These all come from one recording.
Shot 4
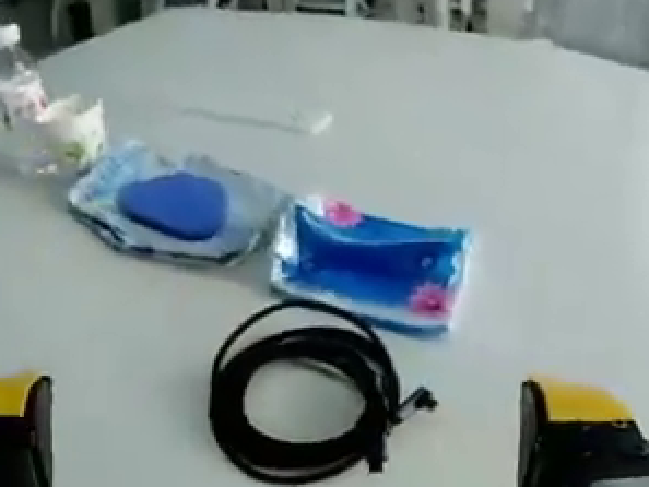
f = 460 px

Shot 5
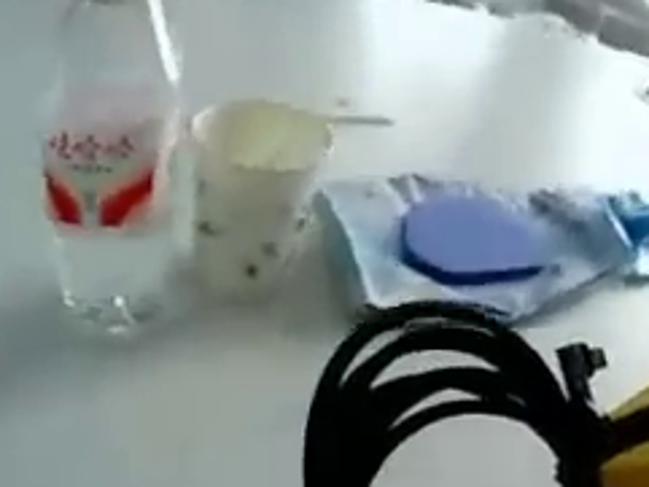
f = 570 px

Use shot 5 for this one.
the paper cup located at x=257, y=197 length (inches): 3.9
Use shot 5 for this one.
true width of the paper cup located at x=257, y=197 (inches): 2.1
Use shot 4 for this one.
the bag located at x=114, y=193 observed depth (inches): 16.8
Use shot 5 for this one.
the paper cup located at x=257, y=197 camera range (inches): 9.5
